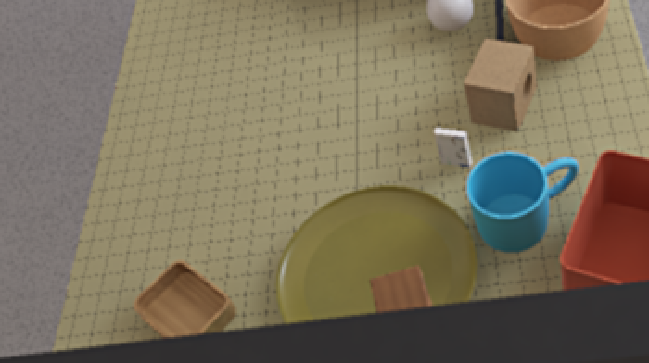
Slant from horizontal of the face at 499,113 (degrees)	90
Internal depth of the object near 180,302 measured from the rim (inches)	0.8
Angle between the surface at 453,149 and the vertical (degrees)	0
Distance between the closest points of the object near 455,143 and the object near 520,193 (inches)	1.9
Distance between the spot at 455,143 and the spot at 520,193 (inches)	3.4
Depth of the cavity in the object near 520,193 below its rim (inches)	2.7
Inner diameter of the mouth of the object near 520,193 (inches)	2.9
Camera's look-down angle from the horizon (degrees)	51
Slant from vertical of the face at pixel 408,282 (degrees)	90
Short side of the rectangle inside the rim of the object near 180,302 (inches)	2.5
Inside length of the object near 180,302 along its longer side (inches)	3.3
